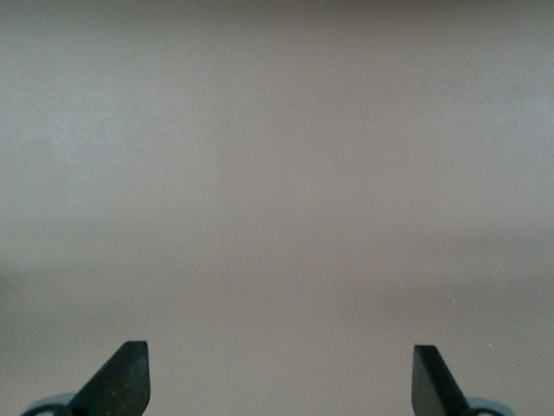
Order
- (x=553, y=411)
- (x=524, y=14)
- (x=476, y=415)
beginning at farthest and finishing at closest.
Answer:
(x=553, y=411)
(x=524, y=14)
(x=476, y=415)

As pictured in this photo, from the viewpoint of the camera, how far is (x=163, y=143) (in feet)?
1.887

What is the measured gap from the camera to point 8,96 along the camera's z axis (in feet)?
1.900

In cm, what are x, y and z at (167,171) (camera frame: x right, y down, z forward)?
(-13.7, -4.6, 57.8)

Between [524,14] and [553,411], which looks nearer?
[524,14]

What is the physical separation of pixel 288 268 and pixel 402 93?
265 mm

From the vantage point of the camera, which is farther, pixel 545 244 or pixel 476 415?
pixel 545 244

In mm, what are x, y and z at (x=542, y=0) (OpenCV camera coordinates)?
(338, -264, 533)

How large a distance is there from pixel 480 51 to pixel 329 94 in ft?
0.655

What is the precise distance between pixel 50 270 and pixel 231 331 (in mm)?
241

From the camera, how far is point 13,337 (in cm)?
60.9

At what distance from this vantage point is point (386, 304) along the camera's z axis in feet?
1.904

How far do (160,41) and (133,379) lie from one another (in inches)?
19.83

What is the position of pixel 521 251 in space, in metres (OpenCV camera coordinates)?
(0.320, 0.057, 0.565)

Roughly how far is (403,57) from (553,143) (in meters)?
0.225

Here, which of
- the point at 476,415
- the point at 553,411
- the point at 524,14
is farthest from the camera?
the point at 553,411

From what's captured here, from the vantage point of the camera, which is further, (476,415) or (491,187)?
(491,187)

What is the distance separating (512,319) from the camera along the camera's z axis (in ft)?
1.883

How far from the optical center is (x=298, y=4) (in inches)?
21.65

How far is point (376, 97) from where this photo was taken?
55.6 cm

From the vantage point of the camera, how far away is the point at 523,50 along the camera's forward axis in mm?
540

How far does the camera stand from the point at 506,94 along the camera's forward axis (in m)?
0.547

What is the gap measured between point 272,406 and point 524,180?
0.441m
